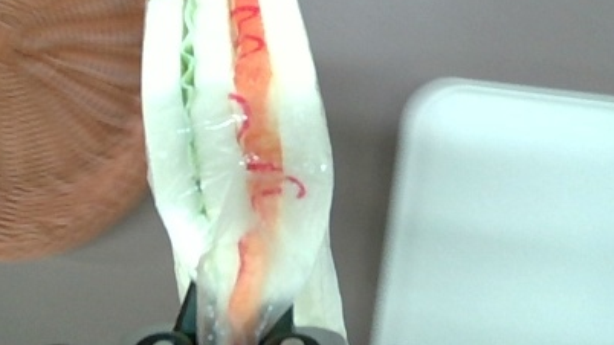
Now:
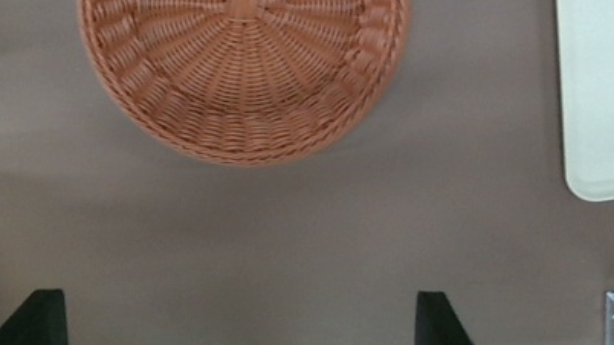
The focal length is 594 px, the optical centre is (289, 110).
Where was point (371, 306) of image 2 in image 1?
out of view
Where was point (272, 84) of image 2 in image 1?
[13, 153]
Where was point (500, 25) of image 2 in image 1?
hidden
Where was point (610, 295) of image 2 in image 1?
out of view
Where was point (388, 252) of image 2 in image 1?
out of view
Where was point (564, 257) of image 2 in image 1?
out of view
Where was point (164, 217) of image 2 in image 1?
out of view
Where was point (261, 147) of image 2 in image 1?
out of view
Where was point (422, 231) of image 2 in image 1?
out of view
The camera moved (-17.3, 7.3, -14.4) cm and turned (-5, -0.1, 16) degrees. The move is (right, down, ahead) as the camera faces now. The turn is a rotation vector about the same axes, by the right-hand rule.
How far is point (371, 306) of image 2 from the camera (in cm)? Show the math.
Match in image 1: out of view, so can't triangulate
Depth ≈ 65.2 cm
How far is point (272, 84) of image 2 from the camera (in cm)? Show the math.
Match in image 1: (13, 153)
Lens distortion: small
Without the rotation = (13, 153) rotated by (5, 0.1, -16) degrees = (32, 175)
Disparity in x = 32 − 272 = -240 px
Pixels from centre = 32 − 289 = -257 px
Depth = (focal length × move right − pixels from centre × move ahead) / disparity = (594 × (-17.3) − (-257) × (-14.4)) / (-240) = (-10276.2 − 3700.8) / (-240) = -13977 / (-240) = 58.2 cm
